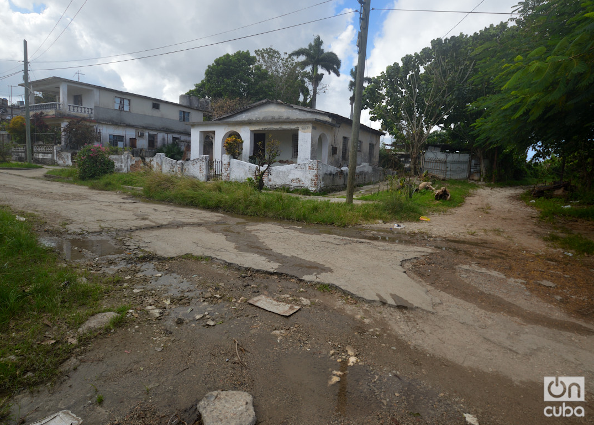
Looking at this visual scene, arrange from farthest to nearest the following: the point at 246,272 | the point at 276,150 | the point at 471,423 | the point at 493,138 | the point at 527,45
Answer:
the point at 276,150 > the point at 493,138 > the point at 527,45 > the point at 246,272 > the point at 471,423

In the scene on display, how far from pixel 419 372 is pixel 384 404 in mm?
482

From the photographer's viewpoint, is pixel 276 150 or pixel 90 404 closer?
pixel 90 404

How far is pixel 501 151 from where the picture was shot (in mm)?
19197

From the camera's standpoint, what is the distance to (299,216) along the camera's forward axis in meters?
8.76

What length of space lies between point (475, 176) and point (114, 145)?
2558 cm

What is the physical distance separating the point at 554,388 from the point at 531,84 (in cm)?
425

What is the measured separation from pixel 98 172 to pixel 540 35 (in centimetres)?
1685

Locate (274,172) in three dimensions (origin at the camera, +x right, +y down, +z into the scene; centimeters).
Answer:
(-93, -165, 1430)

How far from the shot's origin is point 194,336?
9.61ft

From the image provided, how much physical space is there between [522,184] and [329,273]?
766 inches

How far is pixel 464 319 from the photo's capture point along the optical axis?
3344mm

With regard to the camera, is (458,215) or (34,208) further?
(458,215)

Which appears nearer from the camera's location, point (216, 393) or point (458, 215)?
point (216, 393)

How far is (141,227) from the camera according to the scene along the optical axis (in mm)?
6772

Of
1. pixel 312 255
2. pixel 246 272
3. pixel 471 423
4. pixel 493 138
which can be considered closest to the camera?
pixel 471 423

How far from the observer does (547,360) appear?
2709 millimetres

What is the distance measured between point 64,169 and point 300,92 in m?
22.4

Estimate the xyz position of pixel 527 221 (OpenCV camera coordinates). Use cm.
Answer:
(594, 24, 897)

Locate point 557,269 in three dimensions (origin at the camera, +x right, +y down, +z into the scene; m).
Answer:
(3.75, 0.83, 5.02)

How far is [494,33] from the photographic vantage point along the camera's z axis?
57.3ft

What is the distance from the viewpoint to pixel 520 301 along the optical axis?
12.5 ft

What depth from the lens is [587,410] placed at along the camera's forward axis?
2.21 meters
